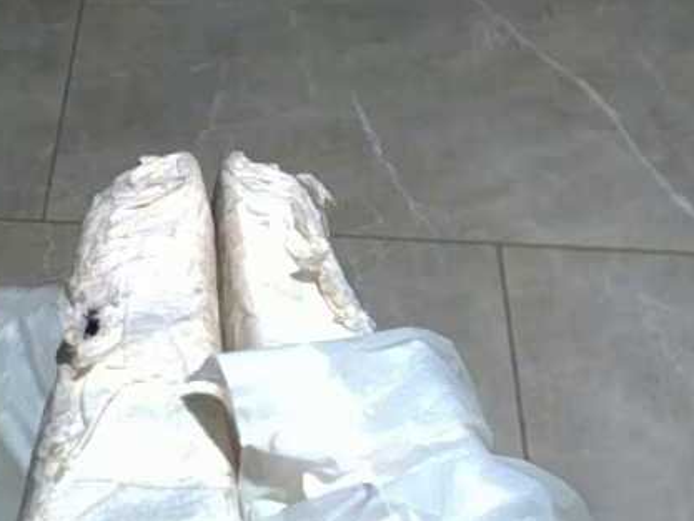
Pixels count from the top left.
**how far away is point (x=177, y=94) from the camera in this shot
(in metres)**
1.050 m

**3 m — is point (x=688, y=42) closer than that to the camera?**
Yes

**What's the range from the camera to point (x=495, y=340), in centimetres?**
92.8 cm

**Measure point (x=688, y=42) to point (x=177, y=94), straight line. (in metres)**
0.515 m

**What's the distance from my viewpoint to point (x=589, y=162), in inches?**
41.7 in

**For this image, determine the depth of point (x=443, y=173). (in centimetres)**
102.9 cm

